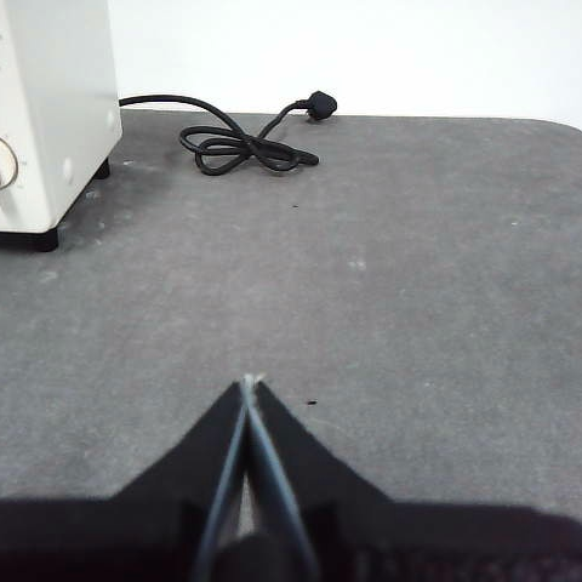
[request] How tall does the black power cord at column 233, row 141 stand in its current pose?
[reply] It's 1.1 inches tall.
